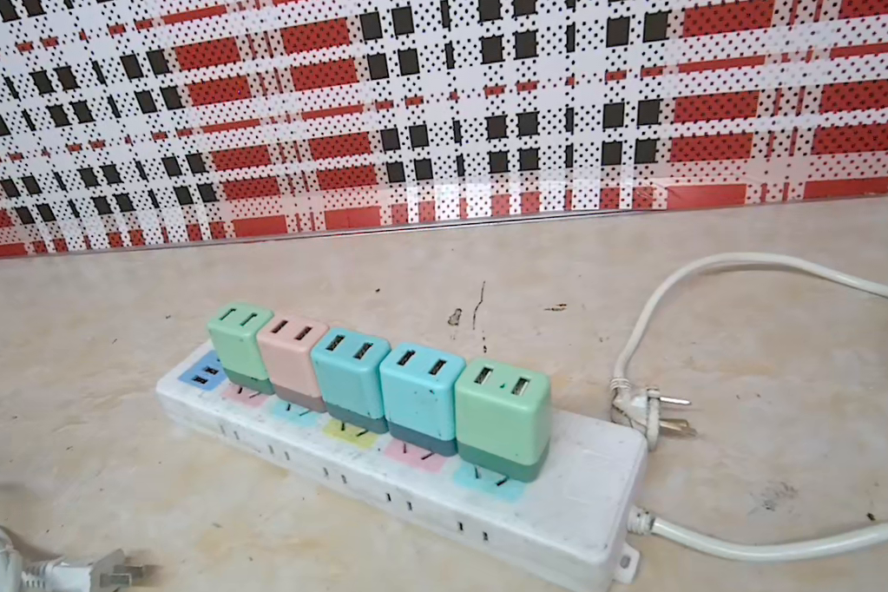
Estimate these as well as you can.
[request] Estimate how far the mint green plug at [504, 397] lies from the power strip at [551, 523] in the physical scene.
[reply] That's roughly 0.057 m.
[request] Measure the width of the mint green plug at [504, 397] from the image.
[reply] It measures about 0.044 m.
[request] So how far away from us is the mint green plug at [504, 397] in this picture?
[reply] Maybe 0.259 m.
